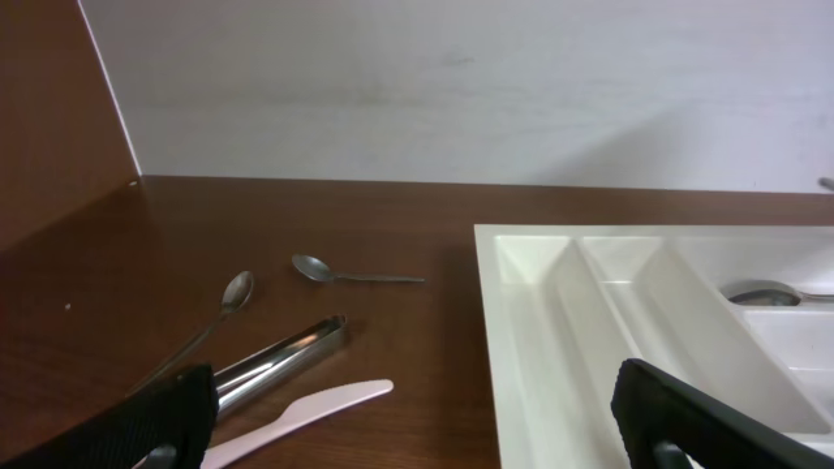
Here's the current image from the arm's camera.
- Starting from the spoon @ (308,265), which way in the image do you go to reach the pale utensil @ (334,399): up or down?
[1] down
[2] up
- 1
- Should the robot move its gripper left or right to get away from the pale utensil @ (334,399)?
[1] right
[2] left
- 1
- Determine whether the spoon @ (308,265) must be displaced right or left in the image frame to align with the gripper.
[1] left
[2] right
- 2
